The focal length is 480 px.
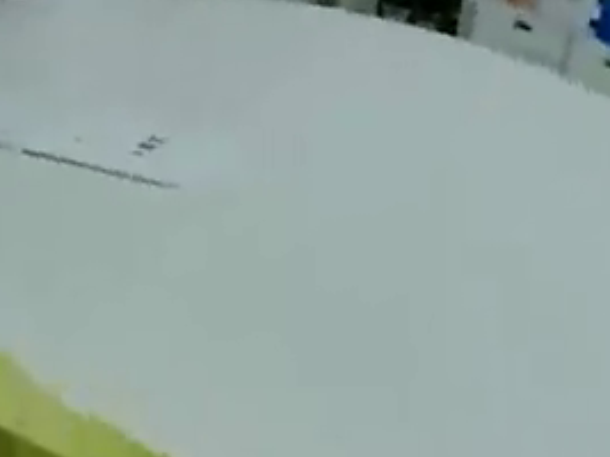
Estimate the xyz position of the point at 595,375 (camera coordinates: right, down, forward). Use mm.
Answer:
(126, 55, 173)

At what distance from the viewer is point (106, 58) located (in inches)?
16.94

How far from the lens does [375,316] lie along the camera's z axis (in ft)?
0.603

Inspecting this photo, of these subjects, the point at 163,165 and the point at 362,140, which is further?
the point at 362,140

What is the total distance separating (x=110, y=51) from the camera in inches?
17.66

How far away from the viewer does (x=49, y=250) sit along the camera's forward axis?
0.192m

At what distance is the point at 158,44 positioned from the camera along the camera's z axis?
47.3 cm

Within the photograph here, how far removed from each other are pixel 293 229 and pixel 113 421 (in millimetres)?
120

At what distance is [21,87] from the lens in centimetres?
36.2

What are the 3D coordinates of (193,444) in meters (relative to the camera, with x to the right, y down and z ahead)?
(-0.032, 0.064, 0.131)

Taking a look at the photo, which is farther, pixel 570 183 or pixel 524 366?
pixel 570 183

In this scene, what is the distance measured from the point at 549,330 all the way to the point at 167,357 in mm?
160

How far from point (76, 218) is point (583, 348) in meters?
0.241

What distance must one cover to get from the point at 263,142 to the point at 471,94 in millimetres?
254

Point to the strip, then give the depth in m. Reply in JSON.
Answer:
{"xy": [35, 154], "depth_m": 0.263}

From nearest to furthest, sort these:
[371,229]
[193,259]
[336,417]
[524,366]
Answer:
[336,417], [524,366], [193,259], [371,229]

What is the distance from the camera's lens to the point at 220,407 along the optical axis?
142 millimetres

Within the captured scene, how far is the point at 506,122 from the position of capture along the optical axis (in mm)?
398
